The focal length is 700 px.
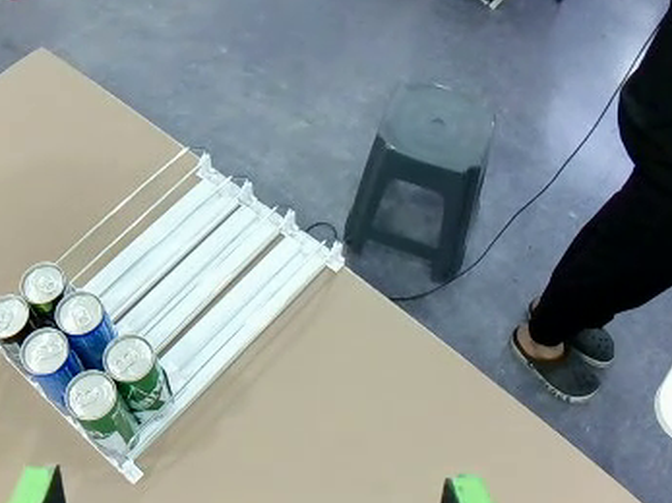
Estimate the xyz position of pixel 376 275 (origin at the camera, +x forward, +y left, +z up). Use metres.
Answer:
(1.913, -0.112, -0.066)

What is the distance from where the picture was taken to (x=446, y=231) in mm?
1770

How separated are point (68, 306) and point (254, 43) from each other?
186.9 centimetres

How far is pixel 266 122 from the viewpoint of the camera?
2.180 meters

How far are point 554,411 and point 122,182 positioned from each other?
130.7 centimetres

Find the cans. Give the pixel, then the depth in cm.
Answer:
(66, 358), 65.4 cm

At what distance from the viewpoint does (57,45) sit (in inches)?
91.25

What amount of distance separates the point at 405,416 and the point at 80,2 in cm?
228.7

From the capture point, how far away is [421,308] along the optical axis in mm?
1879

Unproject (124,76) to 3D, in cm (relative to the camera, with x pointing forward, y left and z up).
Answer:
(225.3, 70.6, 60.7)

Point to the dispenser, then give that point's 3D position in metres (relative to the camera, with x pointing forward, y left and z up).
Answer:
[213,248], at (0.884, 0.156, 0.004)

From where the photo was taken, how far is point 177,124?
2158mm

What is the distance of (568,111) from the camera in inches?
90.78

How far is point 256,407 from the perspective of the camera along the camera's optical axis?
77.9 centimetres

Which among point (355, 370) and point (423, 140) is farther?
point (423, 140)

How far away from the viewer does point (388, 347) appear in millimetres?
829

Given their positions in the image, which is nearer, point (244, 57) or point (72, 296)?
point (72, 296)

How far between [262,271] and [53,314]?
267mm

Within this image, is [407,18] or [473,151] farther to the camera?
[407,18]
